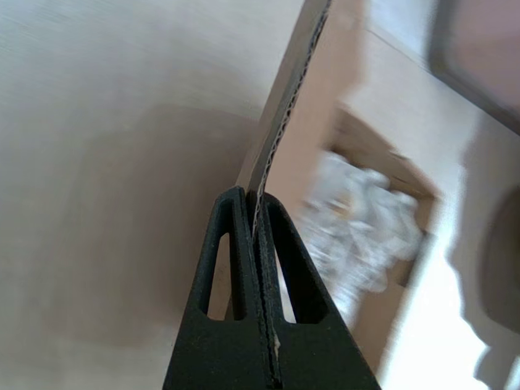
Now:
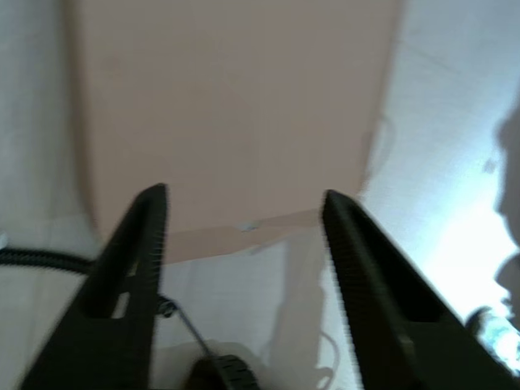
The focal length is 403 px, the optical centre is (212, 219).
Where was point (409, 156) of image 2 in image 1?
hidden
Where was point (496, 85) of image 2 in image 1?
[440, 219]
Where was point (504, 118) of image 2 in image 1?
[452, 242]
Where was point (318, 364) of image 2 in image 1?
out of view
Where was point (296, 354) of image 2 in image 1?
out of view
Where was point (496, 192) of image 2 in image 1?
[458, 302]
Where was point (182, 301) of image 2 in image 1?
out of view
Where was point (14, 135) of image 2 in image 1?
[75, 349]
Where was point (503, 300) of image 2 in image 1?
out of view
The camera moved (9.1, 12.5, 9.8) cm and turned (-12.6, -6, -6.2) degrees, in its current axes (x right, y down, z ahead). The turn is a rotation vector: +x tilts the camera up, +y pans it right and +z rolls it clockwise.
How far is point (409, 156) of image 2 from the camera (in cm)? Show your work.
Same point in image 1: hidden, so can't triangulate
Depth ≈ 72.8 cm
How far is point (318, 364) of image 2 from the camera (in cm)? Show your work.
Same point in image 1: out of view, so can't triangulate
Depth ≈ 81.6 cm
